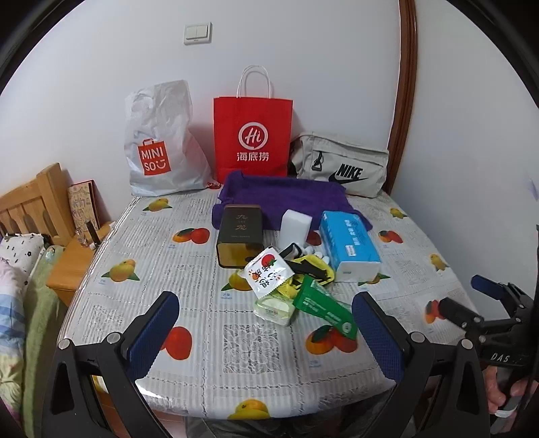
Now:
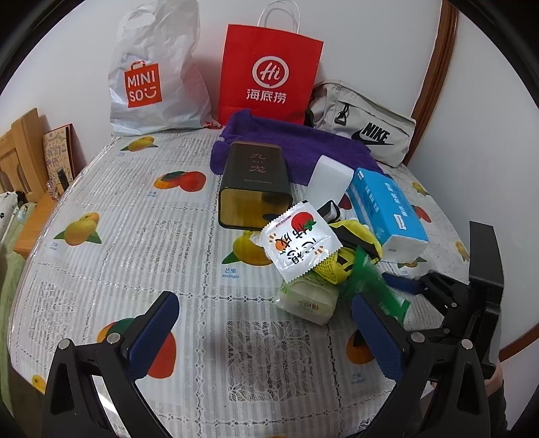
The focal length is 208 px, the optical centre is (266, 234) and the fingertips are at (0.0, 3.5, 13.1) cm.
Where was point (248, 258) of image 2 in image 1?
[238, 286]
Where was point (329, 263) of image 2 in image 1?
[285, 285]
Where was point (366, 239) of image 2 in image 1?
[320, 267]
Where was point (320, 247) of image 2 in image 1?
[279, 276]
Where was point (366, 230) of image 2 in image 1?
[321, 261]
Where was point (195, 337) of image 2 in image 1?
[204, 334]
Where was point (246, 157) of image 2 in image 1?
[233, 219]
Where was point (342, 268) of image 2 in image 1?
[294, 288]
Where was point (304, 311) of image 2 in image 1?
[270, 316]
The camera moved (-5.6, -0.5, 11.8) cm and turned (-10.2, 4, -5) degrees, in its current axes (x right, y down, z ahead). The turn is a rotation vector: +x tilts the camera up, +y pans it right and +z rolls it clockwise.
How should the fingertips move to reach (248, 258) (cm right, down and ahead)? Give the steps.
In image 1: (238, 286)
Lens distortion: small
Corrected for the turn = (238, 286) rotated by (10.2, -4, 5) degrees = (221, 245)
Parallax in x = 221 - 248 = -27 px
Pixels from centre = 221 - 266 = -45 px
Depth = (focal length × move right - pixels from centre × move ahead) / parallax = (208 × (-5.6) - (-45) × 11.8) / (-27) = (-1164.8 - (-531)) / (-27) = -633.8 / (-27) = 23.5 cm
Right of the camera = (x - centre x) × depth / focal length = (248 - 266) × 23.5 / 208 = -2.0 cm
Down from the camera = (y - centre y) × depth / focal length = (258 - 234) × 23.5 / 208 = 2.7 cm
Offset = (right, down, depth) - fingertips = (-2.0, 2.7, 23.5) - (0.0, 3.5, 13.1) = (-2.0, -0.8, 10.4) cm
If I closed now, would that point be between the fingertips? no
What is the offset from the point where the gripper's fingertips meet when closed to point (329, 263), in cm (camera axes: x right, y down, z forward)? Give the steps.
In image 1: (285, 285)
Lens distortion: small
Corrected for the turn = (285, 285) rotated by (10.2, -4, 5) degrees = (267, 248)
Parallax in x = 267 - 329 = -62 px
Pixels from centre = 267 - 266 = 1 px
Depth = (focal length × move right - pixels from centre × move ahead) / parallax = (208 × (-5.6) - 1 × 11.8) / (-62) = (-1164.8 - 11.8) / (-62) = -1176.6 / (-62) = 19.0 cm
Right of the camera ≈ 6.1 cm
Down from the camera ≈ 2.8 cm
Offset = (right, down, depth) - fingertips = (6.1, 2.8, 19.0) - (0.0, 3.5, 13.1) = (6.1, -0.7, 5.9) cm
If I closed now, would that point be between the fingertips? no
